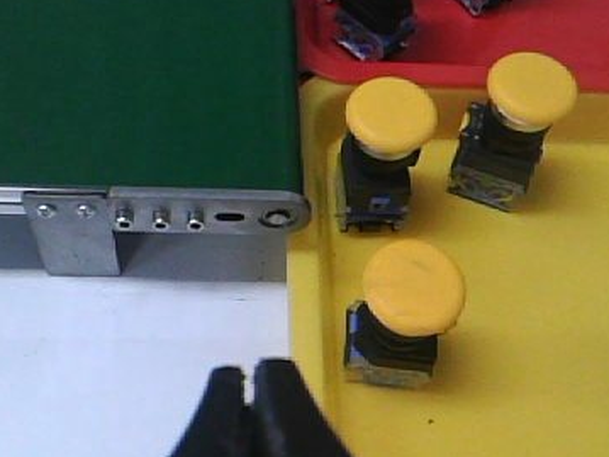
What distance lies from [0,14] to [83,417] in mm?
178

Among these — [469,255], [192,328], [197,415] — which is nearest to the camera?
[197,415]

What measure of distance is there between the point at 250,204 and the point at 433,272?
0.075m

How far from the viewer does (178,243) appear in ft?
1.286

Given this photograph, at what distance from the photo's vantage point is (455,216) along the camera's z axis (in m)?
0.412

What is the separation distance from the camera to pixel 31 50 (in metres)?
0.350

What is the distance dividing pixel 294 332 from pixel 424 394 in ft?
0.215

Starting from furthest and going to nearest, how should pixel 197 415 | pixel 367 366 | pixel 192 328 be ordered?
pixel 192 328, pixel 367 366, pixel 197 415

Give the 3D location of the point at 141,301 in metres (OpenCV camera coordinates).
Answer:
(-0.074, 0.033, 0.376)

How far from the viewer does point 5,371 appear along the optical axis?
35.2 cm

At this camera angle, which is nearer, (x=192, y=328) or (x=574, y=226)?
(x=192, y=328)

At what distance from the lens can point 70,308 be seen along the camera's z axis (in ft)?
1.213

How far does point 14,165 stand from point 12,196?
0.012 meters

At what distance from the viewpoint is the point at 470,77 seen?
41.5 cm

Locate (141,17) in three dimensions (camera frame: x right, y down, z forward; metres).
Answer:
(-0.072, -0.094, 0.366)

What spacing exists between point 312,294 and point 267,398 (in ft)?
0.836

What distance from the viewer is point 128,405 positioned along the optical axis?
0.352 metres

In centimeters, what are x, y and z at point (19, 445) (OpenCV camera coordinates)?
(-11.6, 8.8, 33.8)

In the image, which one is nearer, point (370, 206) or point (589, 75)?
point (370, 206)

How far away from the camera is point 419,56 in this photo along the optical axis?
18.03 inches

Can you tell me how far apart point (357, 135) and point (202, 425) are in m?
0.258

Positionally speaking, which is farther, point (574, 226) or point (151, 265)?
point (574, 226)

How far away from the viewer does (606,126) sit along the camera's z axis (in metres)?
0.434
